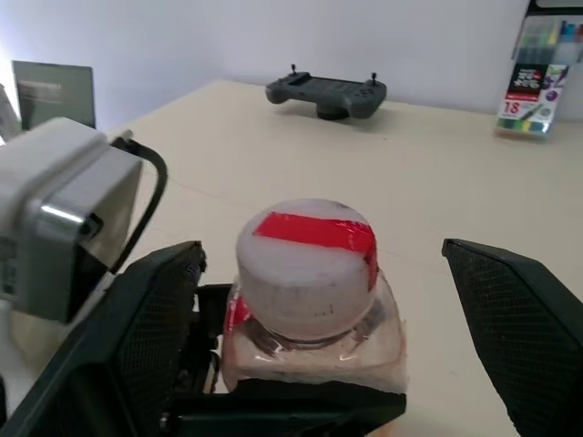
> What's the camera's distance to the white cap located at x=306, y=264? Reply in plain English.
Around 80 mm.
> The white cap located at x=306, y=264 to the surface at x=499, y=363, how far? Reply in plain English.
Somewhere around 46 mm.
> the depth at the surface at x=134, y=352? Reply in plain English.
61 mm from the camera.
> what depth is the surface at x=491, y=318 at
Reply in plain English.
The depth is 80 mm.
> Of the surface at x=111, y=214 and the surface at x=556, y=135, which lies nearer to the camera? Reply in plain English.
The surface at x=111, y=214, I think.
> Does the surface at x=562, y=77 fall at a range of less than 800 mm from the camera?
Yes
